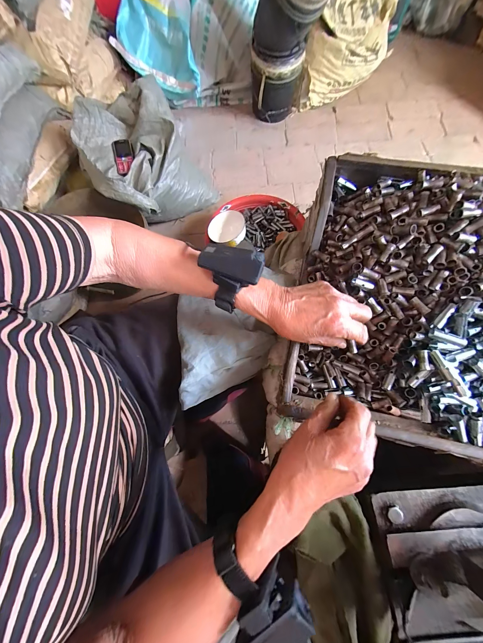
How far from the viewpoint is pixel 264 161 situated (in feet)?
3.653

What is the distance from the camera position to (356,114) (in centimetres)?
116.9

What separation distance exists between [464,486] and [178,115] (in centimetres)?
167.0

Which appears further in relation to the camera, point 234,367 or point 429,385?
point 234,367

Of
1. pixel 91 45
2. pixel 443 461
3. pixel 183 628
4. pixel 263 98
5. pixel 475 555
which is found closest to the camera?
pixel 183 628

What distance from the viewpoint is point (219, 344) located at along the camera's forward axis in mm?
395

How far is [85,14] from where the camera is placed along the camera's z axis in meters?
0.888

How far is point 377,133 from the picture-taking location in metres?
1.140

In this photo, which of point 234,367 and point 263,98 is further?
point 263,98

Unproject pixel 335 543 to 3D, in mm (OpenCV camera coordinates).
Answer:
(123, 289, 313)

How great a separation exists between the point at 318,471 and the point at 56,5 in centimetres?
137.2

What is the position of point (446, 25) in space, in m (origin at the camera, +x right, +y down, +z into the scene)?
(1.138, -1.647, 1.337)

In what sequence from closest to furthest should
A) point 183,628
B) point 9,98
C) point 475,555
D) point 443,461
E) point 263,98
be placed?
point 183,628 < point 475,555 < point 443,461 < point 9,98 < point 263,98

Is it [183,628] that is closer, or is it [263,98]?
[183,628]

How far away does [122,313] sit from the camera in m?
0.442

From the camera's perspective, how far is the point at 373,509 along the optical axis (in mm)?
328

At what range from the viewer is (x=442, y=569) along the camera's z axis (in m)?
0.288

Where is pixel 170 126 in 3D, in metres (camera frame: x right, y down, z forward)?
(-0.211, -0.582, 0.717)

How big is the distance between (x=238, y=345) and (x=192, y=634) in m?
0.300

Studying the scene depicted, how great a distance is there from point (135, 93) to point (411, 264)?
0.881 m

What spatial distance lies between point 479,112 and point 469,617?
1842 millimetres

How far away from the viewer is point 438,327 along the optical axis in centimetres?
29.8

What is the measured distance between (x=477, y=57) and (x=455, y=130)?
521mm
